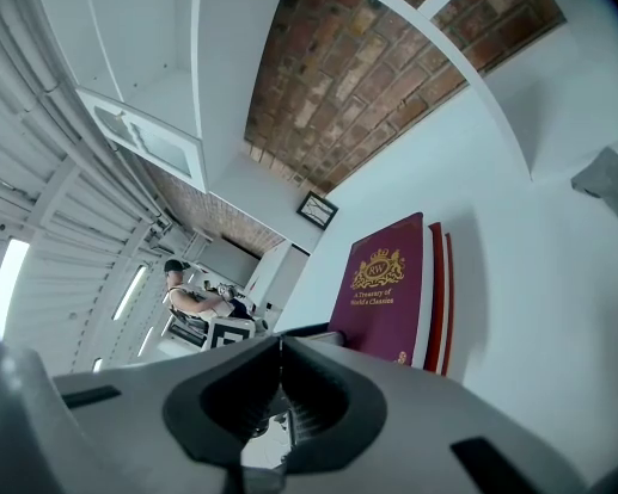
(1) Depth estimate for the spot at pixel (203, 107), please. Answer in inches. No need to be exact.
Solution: 12 in
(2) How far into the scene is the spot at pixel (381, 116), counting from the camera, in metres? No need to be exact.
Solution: 0.46 m
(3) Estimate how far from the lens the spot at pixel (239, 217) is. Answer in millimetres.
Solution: 1661 mm
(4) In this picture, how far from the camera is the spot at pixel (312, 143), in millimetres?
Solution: 644 mm
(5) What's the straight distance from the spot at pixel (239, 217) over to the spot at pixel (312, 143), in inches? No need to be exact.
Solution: 49 in
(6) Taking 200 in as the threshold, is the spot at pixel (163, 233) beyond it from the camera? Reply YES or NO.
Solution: NO
